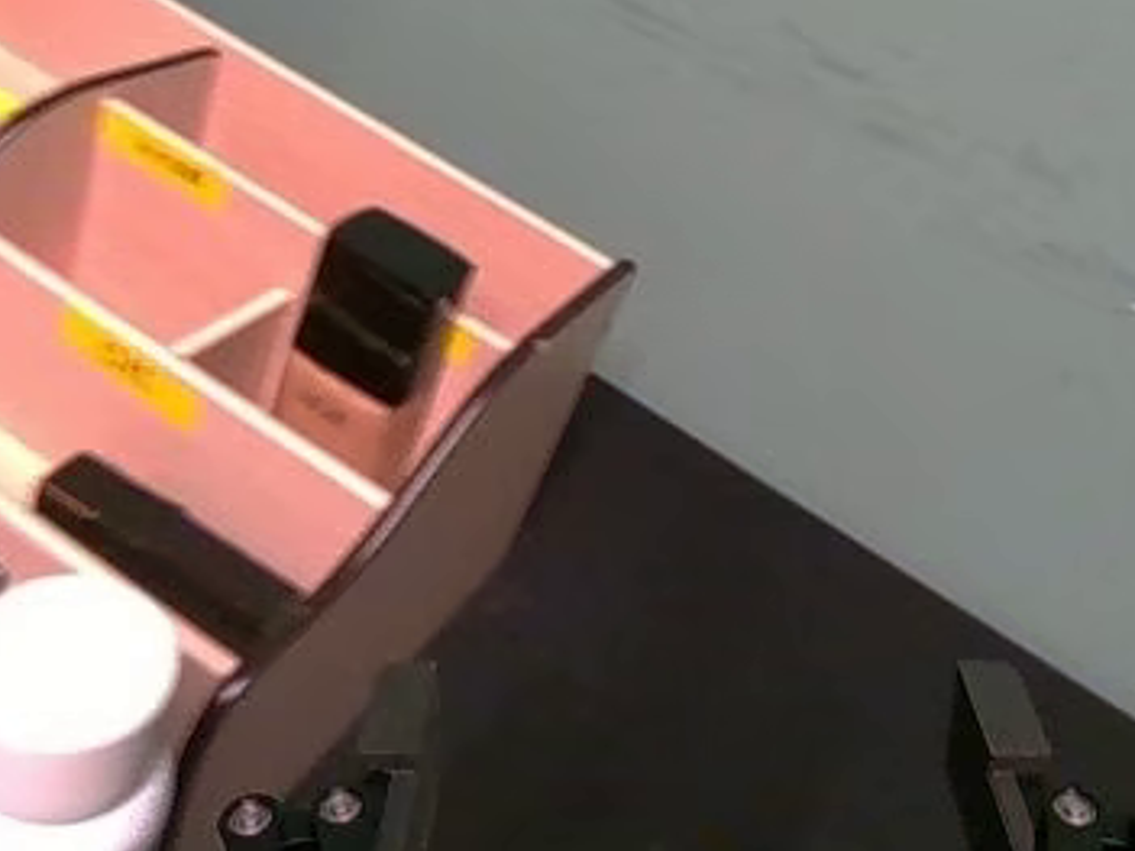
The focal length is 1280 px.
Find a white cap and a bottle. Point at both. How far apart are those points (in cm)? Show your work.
White cap: at (59, 668), depth ≈ 21.4 cm
Bottle: at (33, 813), depth ≈ 21.5 cm
Difference across the image ≈ 2.6 cm
Depth difference = 21.5 − 21.4 = 0.1 cm
Straight-line distance = √(difference across the image² + depth difference²) = √(2.6² + 0.1²) = 2.6 cm
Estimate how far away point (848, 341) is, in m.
0.556
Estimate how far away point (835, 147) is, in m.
0.528
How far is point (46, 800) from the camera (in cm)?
21.3
